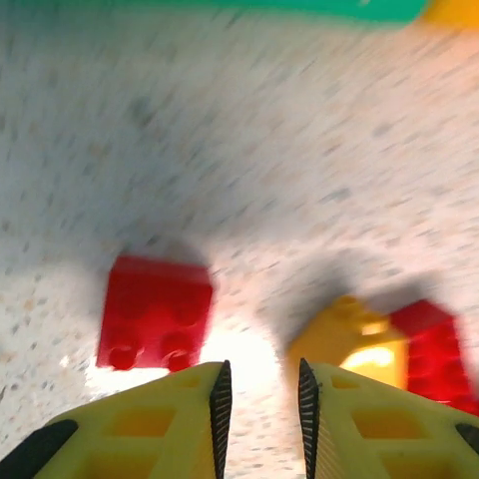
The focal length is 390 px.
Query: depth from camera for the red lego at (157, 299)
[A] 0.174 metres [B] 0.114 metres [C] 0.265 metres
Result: B
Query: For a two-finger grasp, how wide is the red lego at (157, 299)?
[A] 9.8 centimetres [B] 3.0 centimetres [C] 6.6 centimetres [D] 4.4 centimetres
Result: B
